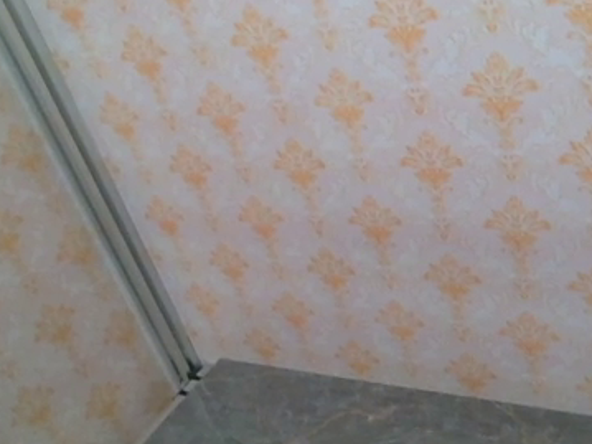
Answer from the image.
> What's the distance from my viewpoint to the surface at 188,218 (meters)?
Approx. 0.785 m
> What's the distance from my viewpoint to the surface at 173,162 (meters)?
Approx. 0.745 m
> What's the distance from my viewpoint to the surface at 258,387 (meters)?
Approx. 0.820 m
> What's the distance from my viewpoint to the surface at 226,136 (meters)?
Approx. 0.684 m
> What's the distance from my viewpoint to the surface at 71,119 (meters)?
Approx. 0.780 m
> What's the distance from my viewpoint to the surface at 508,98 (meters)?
Approx. 0.500 m
